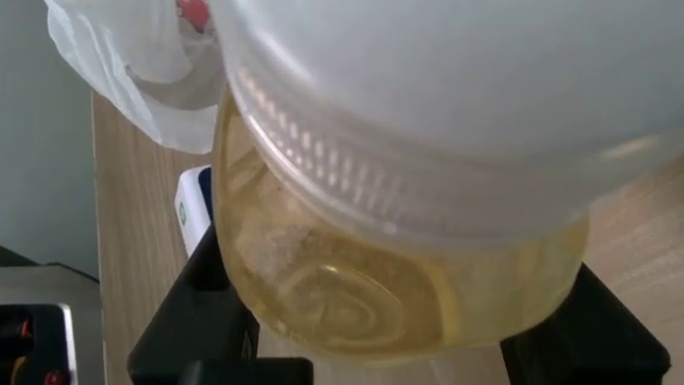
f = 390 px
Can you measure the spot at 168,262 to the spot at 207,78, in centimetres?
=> About 21.6 centimetres
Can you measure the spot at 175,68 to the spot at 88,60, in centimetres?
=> About 10.6 centimetres
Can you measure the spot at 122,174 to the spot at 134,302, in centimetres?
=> About 12.1 centimetres
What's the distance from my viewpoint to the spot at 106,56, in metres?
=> About 0.318 metres
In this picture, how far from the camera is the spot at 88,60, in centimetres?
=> About 32.1 centimetres
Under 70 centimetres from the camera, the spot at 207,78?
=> Yes
